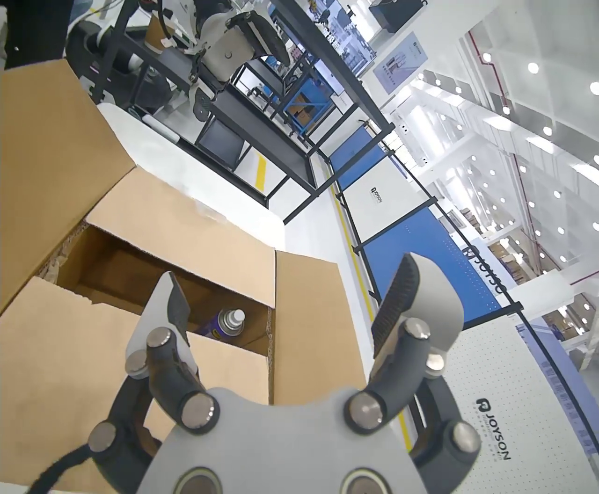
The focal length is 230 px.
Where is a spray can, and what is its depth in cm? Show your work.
Pixel: (225, 324)
Endpoints: (215, 316), (234, 336)
Size in pixels = √((234 - 215)² + (336 - 316)²) = 28 px
Real size ≈ 3.8 cm
Depth = focal length × real size / size in pixels = 230 × 3.8 / 28 = 31.2 cm
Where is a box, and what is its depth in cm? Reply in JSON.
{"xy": [88, 221], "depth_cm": 20.0}
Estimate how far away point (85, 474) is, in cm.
12.7
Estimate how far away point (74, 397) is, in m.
0.142
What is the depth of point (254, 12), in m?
0.209
